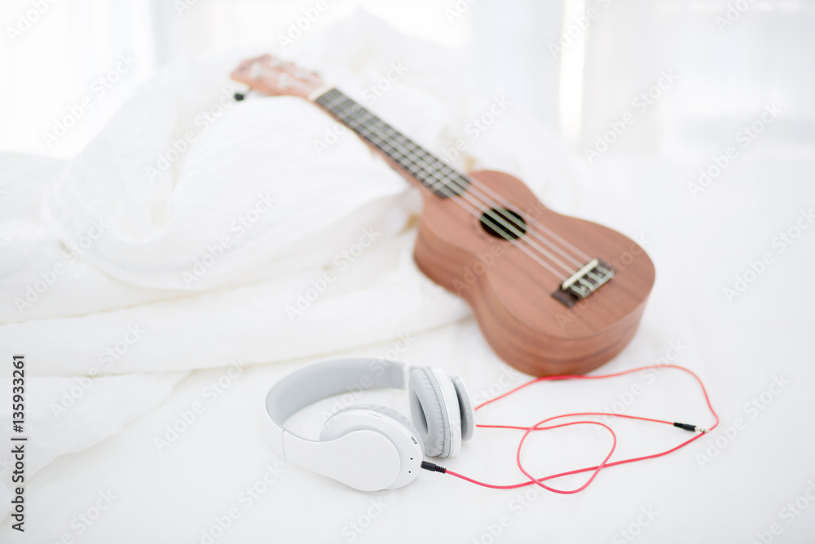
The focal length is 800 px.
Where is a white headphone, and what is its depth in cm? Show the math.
Position in the image: (372, 426)
Endpoints: (272, 421), (473, 421)
Span in pixels = 473 - 272 = 201 px
Actual span ~ 16.1 cm
Depth = focal length * actual span / span in pixels = 800 * 16.1 / 201 = 64.1 cm
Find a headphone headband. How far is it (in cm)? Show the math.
Position in the image: (326, 386)
Endpoints: (267, 413), (403, 364)
Span in pixels = sqrt((403 - 267)**2 + (413 - 364)**2) = 145 px
Actual span ~ 13.2 cm
Depth = focal length * actual span / span in pixels = 800 * 13.2 / 145 = 72.8 cm
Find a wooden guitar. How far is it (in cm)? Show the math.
Position in the image: (499, 244)
Endpoints: (254, 58), (626, 342)
Span in pixels = sqrt((626 - 254)**2 + (342 - 58)**2) = 468 px
Actual span ~ 49.2 cm
Depth = focal length * actual span / span in pixels = 800 * 49.2 / 468 = 84.1 cm
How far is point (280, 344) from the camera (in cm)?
78.5
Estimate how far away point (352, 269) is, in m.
0.911
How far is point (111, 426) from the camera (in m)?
0.693
